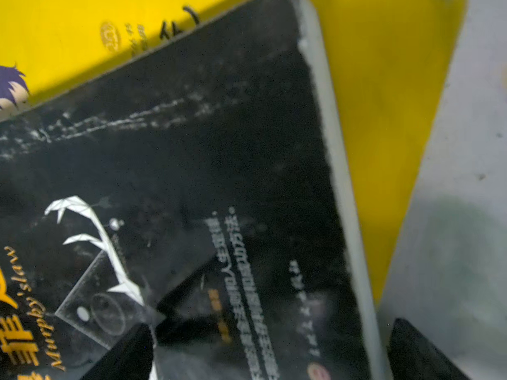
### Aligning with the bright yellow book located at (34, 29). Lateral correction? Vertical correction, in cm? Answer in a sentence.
Centering the claw on the bright yellow book located at (34, 29) means moving it 8.8 cm to the left and 8.6 cm up.

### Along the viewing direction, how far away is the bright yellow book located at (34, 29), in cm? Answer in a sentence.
By my estimate, the bright yellow book located at (34, 29) is 10.8 cm from the camera.

